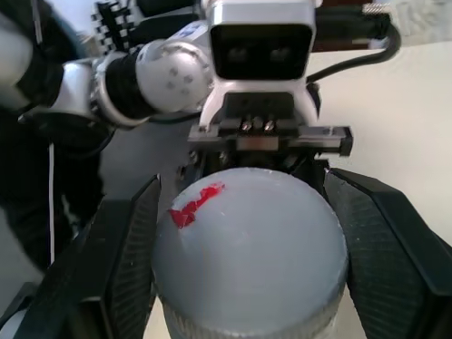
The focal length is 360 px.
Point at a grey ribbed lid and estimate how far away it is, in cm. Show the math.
Pixel: (250, 273)
Opposite edges: (156, 279), (345, 246)
Apparent size = sqrt((345 - 156)**2 + (279 - 246)**2) = 192 px
Real size ~ 4.4 cm
Depth = focal length * real size / apparent size = 360 * 4.4 / 192 = 8.3 cm
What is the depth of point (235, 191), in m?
0.093
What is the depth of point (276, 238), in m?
0.083
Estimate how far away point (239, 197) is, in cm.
9.2
